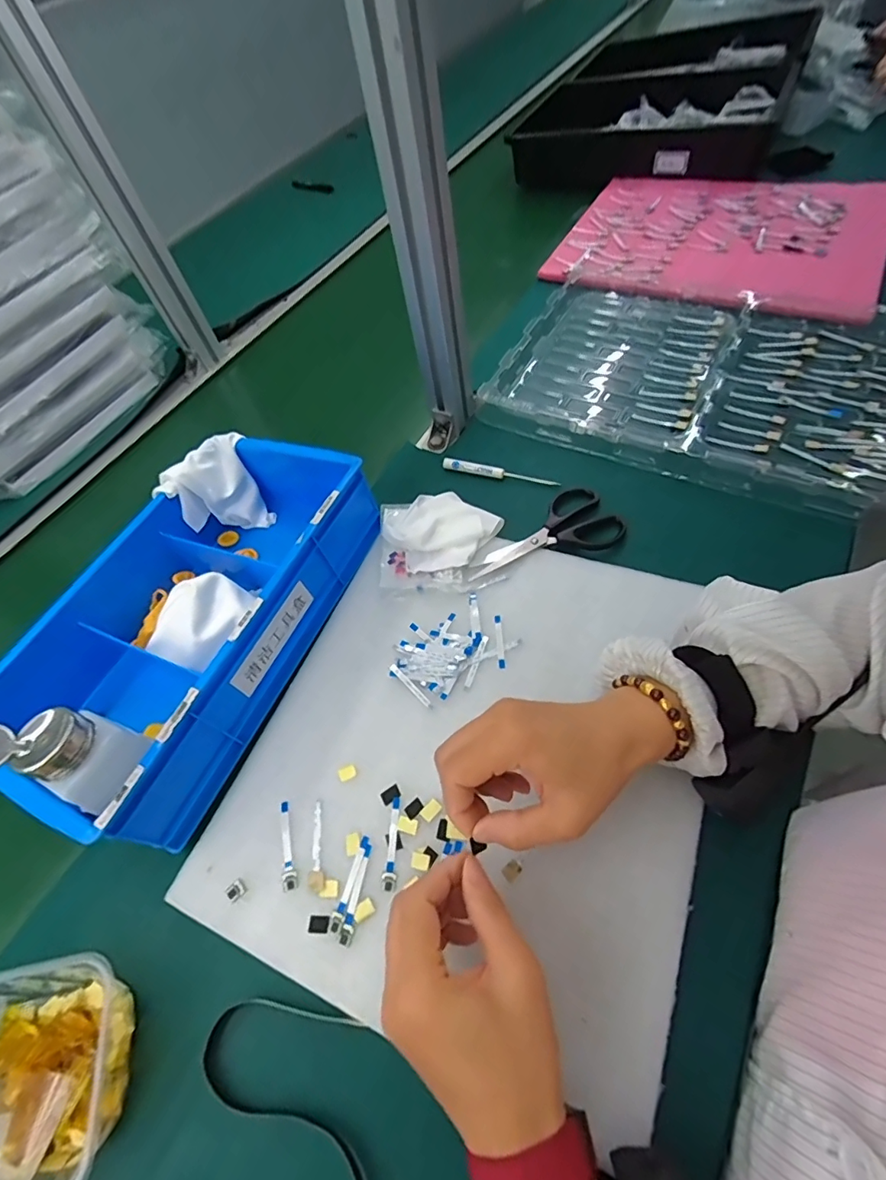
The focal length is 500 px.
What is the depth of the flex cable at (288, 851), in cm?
36.4
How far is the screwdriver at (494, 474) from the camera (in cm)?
54.3
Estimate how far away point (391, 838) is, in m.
0.355
